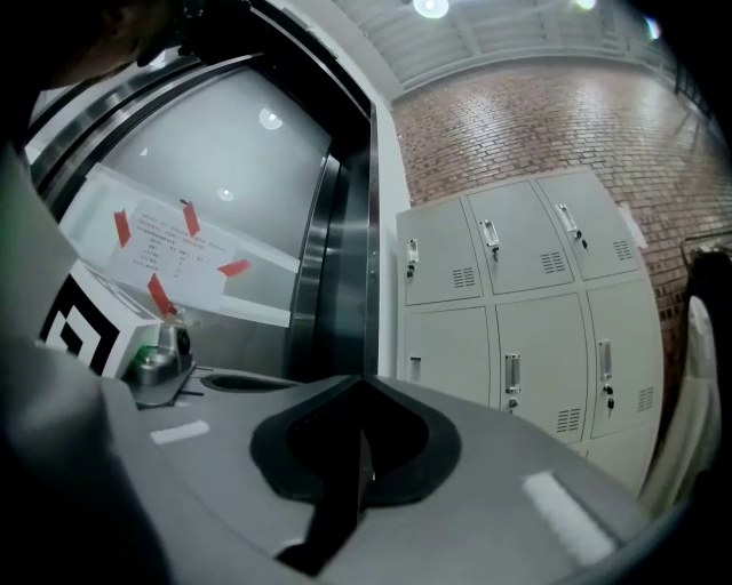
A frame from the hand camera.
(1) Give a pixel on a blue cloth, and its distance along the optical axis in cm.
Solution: This photo doesn't show any blue cloth.
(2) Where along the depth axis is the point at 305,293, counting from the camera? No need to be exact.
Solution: 57 cm.
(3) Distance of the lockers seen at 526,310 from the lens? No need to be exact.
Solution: 38 cm.
